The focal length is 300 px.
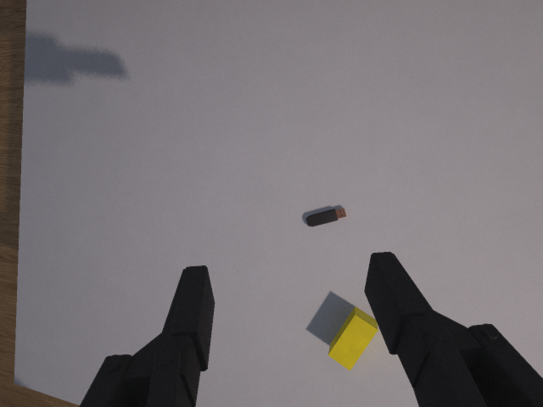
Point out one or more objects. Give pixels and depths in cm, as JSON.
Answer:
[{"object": "plug", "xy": [325, 217], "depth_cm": 41.1}, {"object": "block", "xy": [353, 338], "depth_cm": 38.3}]

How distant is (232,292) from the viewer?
46.0 centimetres

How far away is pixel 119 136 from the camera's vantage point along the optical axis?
0.508 meters

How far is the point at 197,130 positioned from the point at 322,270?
11.04 inches

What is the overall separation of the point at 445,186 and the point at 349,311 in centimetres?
20.4

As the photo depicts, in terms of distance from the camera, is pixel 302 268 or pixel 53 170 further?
pixel 53 170

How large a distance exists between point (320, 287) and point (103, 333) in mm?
392

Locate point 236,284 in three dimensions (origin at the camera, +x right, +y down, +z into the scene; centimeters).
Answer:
(-5.3, 12.2, 45.8)

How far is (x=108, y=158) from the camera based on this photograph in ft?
1.690

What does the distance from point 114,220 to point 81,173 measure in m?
0.107

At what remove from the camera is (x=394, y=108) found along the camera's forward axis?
0.390m

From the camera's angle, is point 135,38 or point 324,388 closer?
point 324,388

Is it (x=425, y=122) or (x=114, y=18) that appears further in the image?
(x=114, y=18)

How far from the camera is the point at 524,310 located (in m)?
0.358

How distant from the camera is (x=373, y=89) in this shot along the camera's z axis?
39.6 cm

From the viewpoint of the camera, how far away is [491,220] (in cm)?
36.4

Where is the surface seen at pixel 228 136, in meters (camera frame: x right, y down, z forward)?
(-0.064, -0.101, 0.454)

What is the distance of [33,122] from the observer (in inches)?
21.98
